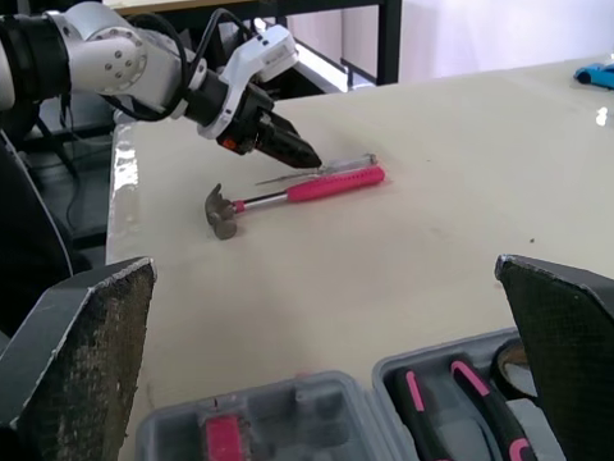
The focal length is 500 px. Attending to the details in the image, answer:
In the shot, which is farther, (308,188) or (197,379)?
(308,188)

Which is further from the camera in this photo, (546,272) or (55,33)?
(55,33)

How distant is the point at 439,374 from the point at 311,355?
0.078 metres

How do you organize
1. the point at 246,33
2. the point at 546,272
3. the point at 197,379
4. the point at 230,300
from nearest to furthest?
the point at 546,272 → the point at 197,379 → the point at 230,300 → the point at 246,33

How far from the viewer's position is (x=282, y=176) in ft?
1.661

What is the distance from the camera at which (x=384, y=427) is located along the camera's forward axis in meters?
0.253

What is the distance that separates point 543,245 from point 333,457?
0.822 ft

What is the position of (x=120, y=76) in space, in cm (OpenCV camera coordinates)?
(-14.3, -11.8, 37.8)

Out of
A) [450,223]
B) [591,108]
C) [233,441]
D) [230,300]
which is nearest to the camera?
[233,441]

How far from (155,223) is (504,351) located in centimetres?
30.8

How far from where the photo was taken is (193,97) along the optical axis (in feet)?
1.375

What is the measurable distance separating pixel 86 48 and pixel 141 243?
0.159 metres

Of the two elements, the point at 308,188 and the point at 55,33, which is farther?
the point at 308,188

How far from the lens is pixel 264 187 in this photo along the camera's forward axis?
0.491 meters

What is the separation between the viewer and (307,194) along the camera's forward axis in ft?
1.499

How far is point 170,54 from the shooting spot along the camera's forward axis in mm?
404

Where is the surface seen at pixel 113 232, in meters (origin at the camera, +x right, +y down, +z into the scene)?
(-0.175, 0.002, 0.441)

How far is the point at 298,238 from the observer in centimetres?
41.7

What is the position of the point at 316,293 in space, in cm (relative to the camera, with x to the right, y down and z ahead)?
(0.6, 4.5, 35.9)

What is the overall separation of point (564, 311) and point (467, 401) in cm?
20.9

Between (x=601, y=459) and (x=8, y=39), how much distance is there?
1.269 ft

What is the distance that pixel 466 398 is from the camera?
272mm

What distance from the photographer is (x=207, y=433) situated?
24.3cm
